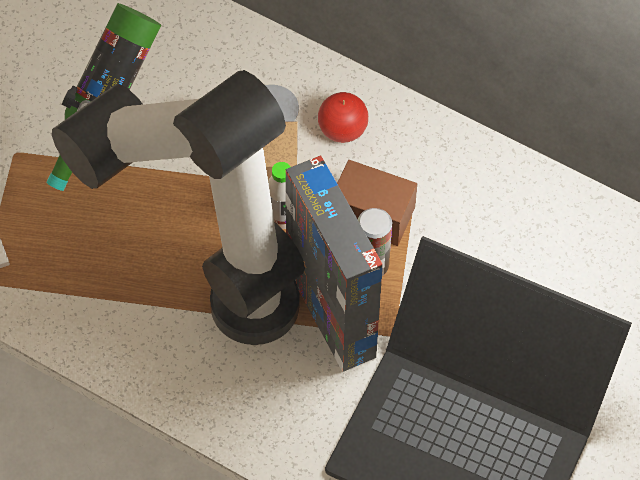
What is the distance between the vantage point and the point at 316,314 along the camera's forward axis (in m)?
3.270

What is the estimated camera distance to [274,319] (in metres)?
3.259

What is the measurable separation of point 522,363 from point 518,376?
0.077ft

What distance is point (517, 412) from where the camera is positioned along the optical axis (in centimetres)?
320.9

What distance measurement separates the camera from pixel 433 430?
10.476 ft

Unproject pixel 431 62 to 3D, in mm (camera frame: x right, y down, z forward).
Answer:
(195, -310, 3726)

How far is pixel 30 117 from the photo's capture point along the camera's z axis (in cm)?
348.5

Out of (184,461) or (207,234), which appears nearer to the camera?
(207,234)

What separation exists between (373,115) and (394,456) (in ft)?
2.024

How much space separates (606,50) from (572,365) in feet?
1.860

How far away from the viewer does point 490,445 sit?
318.0cm

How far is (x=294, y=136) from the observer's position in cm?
339.1

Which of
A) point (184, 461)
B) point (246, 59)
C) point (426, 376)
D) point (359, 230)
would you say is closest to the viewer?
point (359, 230)

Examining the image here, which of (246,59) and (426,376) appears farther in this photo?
(246,59)

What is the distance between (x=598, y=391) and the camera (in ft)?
10.342

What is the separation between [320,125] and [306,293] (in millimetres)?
308

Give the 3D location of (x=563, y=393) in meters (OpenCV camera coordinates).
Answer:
(0.363, 0.229, 3.175)
